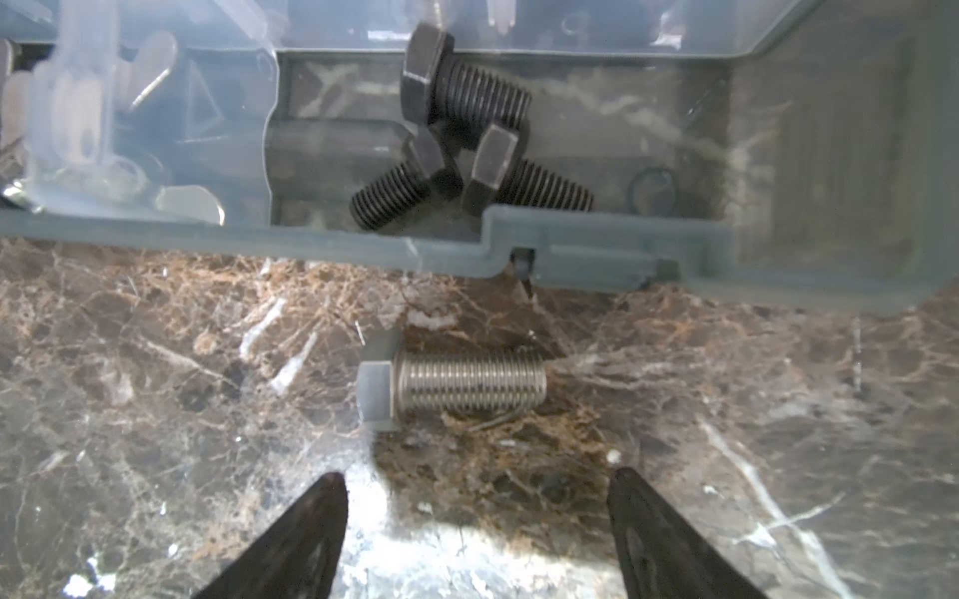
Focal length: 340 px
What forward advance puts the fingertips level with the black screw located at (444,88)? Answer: around 39mm
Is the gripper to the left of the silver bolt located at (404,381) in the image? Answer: no
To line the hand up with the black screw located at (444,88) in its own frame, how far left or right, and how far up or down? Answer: 10mm to the left and 94mm up
